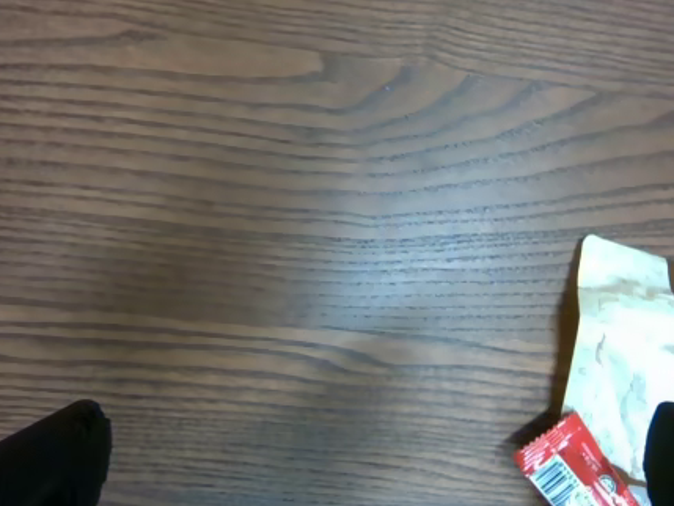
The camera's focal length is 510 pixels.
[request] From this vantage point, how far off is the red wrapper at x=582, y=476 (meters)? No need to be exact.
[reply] It's 0.20 meters away.
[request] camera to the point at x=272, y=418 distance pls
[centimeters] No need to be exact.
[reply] That's 22 centimeters.
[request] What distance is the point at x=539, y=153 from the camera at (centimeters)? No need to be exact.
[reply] 23 centimeters or so.
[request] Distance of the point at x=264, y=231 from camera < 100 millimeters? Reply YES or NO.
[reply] NO
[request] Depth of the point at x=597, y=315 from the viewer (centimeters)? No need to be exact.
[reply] Roughly 21 centimeters from the viewpoint.
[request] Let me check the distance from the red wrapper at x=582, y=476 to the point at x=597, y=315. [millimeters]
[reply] I'd say 67 millimeters.
